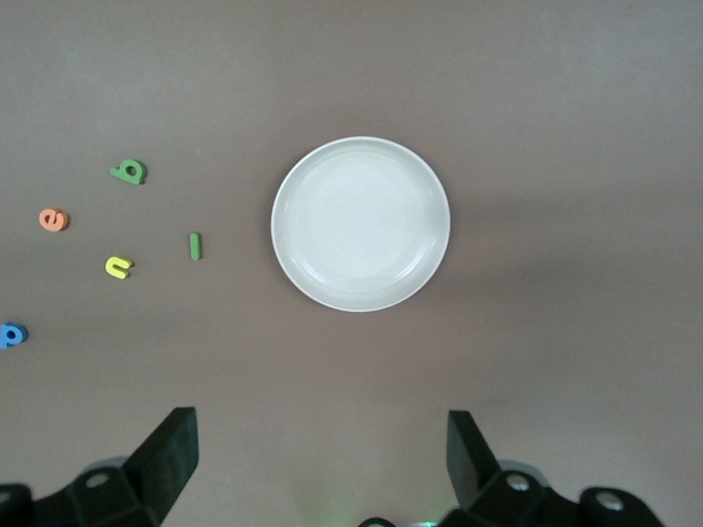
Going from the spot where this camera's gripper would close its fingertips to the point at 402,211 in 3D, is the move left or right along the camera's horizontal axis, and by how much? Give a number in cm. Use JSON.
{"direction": "right", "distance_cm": 6.6}

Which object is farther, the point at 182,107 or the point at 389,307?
the point at 389,307

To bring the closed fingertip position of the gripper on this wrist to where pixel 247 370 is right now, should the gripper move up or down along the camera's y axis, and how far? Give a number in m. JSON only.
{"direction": "down", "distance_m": 0.076}

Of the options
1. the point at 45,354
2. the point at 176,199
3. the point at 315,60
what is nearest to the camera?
the point at 315,60

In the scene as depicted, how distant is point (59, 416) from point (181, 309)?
233mm

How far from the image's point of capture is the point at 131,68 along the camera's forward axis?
1.425ft

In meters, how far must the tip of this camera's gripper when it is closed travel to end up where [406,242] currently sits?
0.35

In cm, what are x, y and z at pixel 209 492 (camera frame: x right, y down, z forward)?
(-20.7, 32.4, 60.1)

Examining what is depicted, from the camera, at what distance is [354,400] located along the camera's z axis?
564 mm

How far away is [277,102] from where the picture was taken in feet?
1.48

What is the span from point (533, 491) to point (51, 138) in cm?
54.2

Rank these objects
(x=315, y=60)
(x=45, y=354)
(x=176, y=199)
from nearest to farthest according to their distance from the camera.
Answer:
(x=315, y=60), (x=176, y=199), (x=45, y=354)

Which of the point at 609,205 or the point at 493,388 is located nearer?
the point at 609,205

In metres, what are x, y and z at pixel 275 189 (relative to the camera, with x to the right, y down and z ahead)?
(-0.089, -0.085, 0.477)

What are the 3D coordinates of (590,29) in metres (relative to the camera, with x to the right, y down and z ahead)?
(0.248, -0.248, 0.442)

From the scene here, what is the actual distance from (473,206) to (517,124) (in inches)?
3.97

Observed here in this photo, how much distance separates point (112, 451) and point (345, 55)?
0.59 m

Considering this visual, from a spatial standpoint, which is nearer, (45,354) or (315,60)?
(315,60)

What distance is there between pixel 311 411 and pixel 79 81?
0.47 meters

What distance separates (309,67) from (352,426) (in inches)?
17.68

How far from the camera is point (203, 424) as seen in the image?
567mm

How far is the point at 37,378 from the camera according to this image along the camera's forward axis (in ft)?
1.75

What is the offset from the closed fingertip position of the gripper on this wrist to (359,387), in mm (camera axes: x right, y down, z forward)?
(18, 100, 395)

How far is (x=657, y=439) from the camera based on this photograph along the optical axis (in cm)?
60.4

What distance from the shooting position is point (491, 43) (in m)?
0.44

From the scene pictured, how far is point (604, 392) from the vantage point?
22.72 inches

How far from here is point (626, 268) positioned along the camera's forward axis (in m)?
0.52
